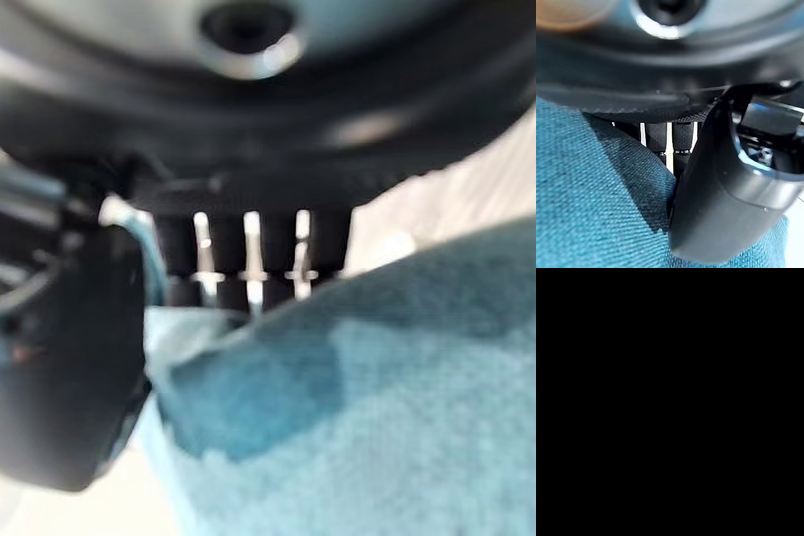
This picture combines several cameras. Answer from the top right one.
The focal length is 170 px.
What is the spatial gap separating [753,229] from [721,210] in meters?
0.016

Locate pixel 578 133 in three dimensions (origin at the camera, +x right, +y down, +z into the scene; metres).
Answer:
(-0.043, 0.000, 0.080)

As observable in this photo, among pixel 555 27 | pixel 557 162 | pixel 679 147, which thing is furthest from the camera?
pixel 679 147

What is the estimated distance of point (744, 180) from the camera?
0.058 meters

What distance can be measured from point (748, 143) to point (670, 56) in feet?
0.139

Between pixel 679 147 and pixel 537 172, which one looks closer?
pixel 537 172

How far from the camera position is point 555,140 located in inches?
2.85

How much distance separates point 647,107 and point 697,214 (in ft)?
0.175

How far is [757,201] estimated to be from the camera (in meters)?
0.060

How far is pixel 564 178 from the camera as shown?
6.6 cm

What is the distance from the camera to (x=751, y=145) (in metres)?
0.065

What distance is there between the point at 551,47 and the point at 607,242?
7.3cm

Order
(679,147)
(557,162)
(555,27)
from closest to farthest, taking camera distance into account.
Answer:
(555,27)
(557,162)
(679,147)

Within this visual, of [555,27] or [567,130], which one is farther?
[567,130]

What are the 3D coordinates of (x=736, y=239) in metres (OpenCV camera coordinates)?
(0.030, 0.047, 0.074)

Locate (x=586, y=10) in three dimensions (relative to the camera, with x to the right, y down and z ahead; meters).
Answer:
(-0.022, -0.032, 0.045)

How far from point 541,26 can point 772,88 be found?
74 millimetres

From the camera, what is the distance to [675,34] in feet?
0.156

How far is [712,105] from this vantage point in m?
0.076

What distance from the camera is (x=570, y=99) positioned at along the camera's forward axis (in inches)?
2.54

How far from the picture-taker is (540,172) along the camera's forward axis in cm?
6.2

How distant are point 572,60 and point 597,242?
6.6cm
